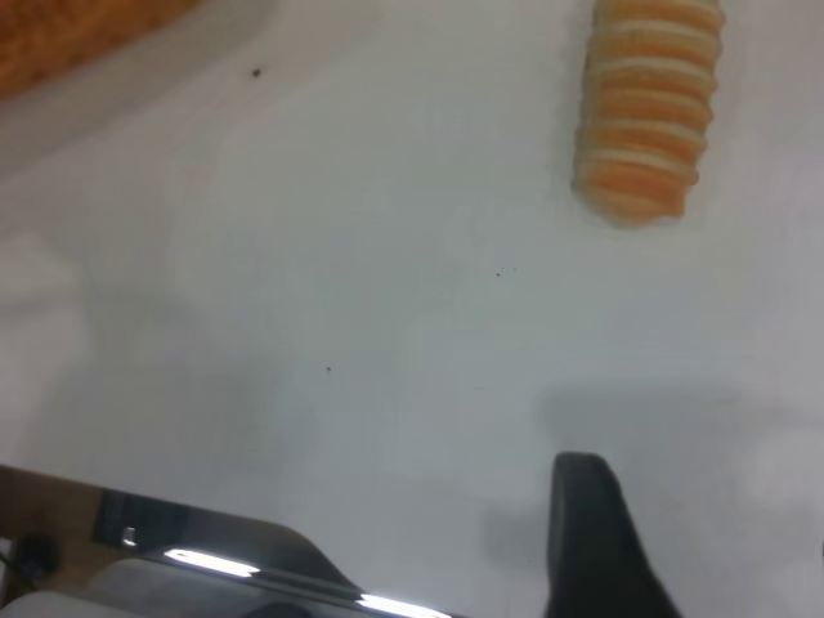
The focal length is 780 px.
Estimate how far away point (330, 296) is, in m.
0.425
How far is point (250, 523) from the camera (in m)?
0.417
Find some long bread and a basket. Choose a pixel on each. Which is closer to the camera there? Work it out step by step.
Long bread: at (650, 111), depth: about 37.1 cm
Basket: at (77, 39), depth: about 44.7 cm
Depths: 37.1 < 44.7
Closer: long bread
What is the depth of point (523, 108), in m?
0.423
